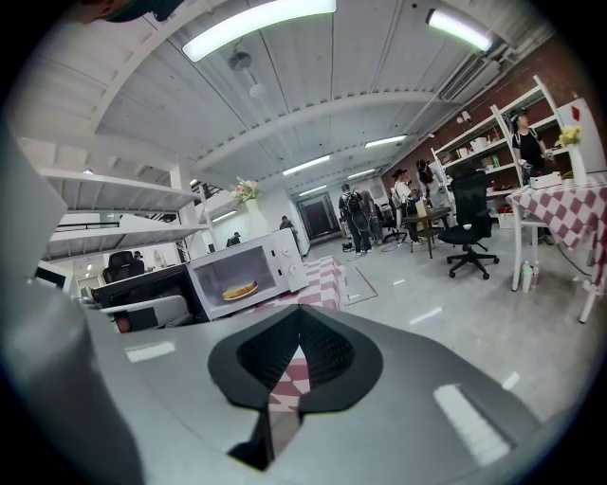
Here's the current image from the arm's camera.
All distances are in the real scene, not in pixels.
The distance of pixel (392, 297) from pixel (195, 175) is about 3.79 meters.
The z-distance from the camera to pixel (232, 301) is 0.50 meters.
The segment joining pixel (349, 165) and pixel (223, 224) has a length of 4.74 meters.
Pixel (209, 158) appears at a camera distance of 2.21 meters.
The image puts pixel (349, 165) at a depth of 4.18 meters.
